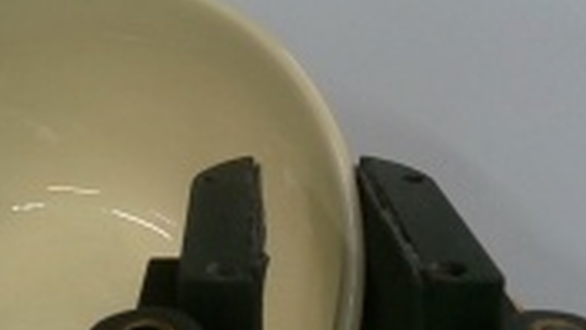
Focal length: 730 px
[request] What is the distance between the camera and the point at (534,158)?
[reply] 18.2 centimeters, roughly.
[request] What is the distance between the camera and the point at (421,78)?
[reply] 19.8 centimeters, roughly.
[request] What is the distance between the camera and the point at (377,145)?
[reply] 18.7 centimeters, roughly.
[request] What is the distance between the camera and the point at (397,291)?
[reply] 7.9 centimeters, roughly.
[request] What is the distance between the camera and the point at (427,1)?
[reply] 21.4 centimeters, roughly.
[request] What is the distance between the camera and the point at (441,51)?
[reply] 20.3 centimeters, roughly.
